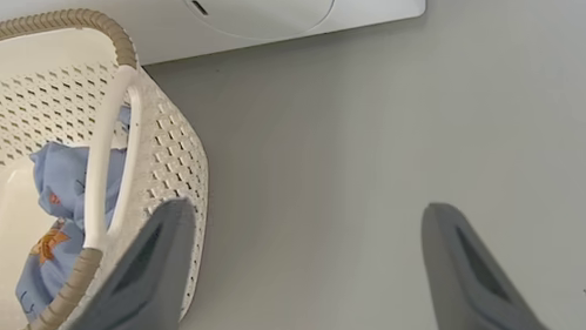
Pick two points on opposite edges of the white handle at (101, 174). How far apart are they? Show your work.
True span: about 10.1 cm
Edges: (89, 247), (120, 66)
Apparent span = sqrt((120 - 89)^2 + (247 - 66)^2) = 184 px
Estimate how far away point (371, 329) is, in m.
0.356
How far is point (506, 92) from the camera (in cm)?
38.6
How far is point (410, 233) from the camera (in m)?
0.372
